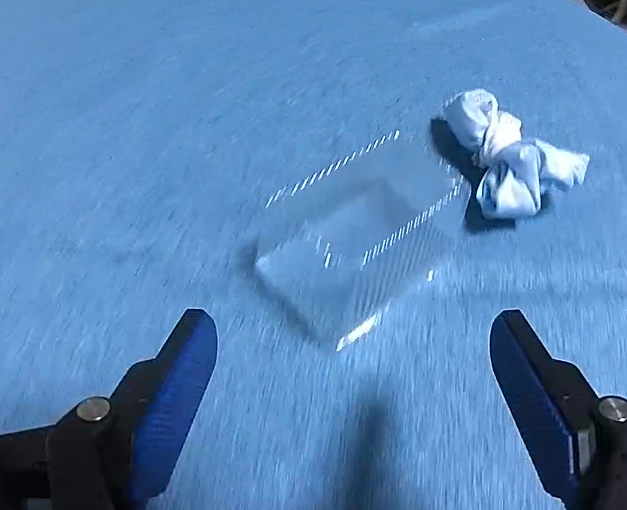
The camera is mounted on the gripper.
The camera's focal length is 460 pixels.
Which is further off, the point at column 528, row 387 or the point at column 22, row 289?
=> The point at column 22, row 289.
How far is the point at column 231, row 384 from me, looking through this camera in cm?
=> 17 centimeters.
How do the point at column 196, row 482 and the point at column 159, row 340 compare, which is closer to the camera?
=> The point at column 196, row 482.
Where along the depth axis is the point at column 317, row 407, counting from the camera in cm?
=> 16 centimeters.
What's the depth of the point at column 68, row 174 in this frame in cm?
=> 22 centimeters.
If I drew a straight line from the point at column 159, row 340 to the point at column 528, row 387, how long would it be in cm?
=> 14 centimeters.
